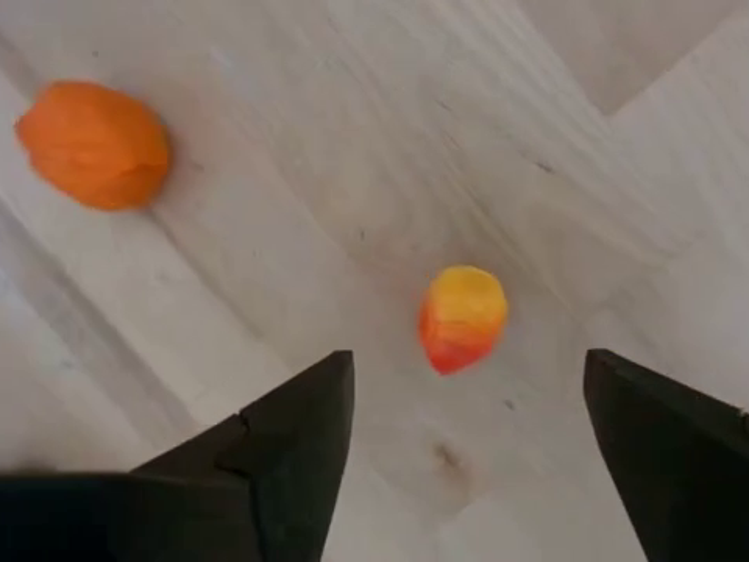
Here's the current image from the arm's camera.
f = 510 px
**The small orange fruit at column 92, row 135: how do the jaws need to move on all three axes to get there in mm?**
110 millimeters to the left; 45 millimeters up; 63 millimeters forward

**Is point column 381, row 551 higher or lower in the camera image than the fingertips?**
lower

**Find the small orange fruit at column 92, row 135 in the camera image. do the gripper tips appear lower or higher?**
lower

